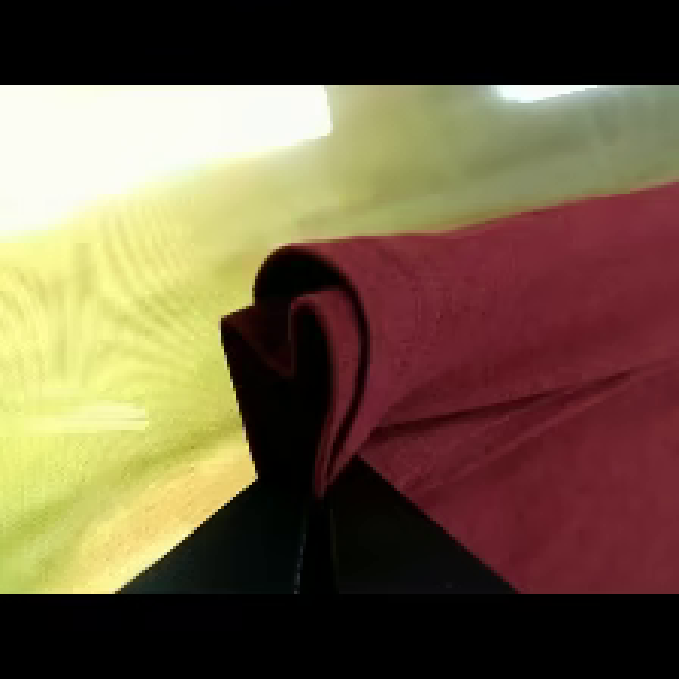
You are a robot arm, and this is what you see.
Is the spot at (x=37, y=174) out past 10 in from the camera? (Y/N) N
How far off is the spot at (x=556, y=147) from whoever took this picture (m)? That's 0.27 m.
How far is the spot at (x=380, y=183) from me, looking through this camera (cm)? Approximately 23 cm.
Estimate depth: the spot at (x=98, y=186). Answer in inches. Approximately 7 in.
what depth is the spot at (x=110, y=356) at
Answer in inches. 7 in or so.
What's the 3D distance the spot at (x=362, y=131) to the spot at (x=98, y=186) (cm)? It's about 8 cm.
